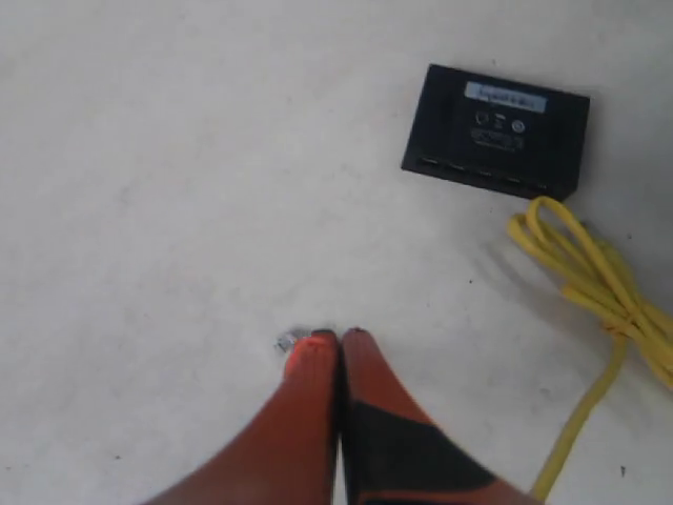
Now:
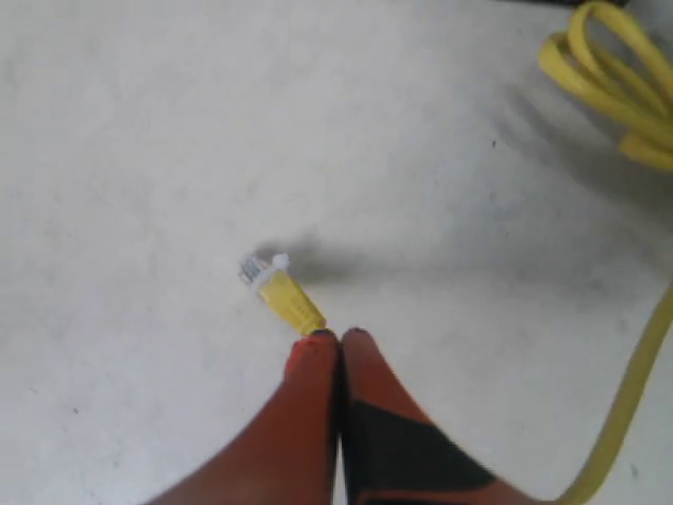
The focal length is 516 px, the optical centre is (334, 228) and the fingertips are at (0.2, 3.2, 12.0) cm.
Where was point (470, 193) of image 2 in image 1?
[452, 314]
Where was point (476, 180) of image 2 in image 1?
[457, 306]
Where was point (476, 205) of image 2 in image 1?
[456, 324]
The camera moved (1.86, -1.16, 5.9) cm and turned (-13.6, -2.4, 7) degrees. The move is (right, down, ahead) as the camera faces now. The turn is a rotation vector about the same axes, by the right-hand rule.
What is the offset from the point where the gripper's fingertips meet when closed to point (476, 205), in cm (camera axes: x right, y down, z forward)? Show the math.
In image 1: (456, 324)
Lens distortion: small, but there's too little parallax to triangulate reliably
Depth by eye ≈ 18.1 cm
Right of the camera = (x - centre x) × depth / focal length = (476 - 334) × 18.1 / 516 = 5.0 cm
Down from the camera = (y - centre y) × depth / focal length = (205 - 228) × 18.1 / 516 = -0.8 cm
From the fingertips = (right, down, depth) - fingertips = (5.0, -0.8, 18.1) - (0.2, 3.2, 12.0) = (4.8, -4.0, 6.1) cm
Between the fingers? no
